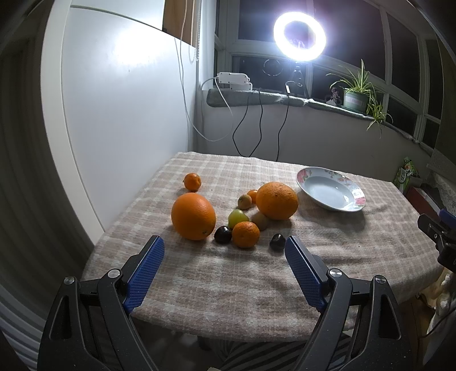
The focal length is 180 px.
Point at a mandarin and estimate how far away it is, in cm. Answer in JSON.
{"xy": [246, 234], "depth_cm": 23.5}
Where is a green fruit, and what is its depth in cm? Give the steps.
Location: (237, 217)
Endpoints: (227, 223), (244, 213)
Span in the image = √((244 − 227)² + (223 − 213)²) = 20 px
Physical span ≈ 3.1 cm
Depth = focal length × physical span ÷ span in the image = 180 × 3.1 ÷ 20 = 27.9 cm
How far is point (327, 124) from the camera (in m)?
0.65
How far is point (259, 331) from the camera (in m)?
0.14
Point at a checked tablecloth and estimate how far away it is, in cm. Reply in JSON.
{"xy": [228, 285], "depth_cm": 19.4}
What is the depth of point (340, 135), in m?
0.66
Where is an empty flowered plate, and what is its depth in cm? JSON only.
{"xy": [331, 189], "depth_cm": 37.7}
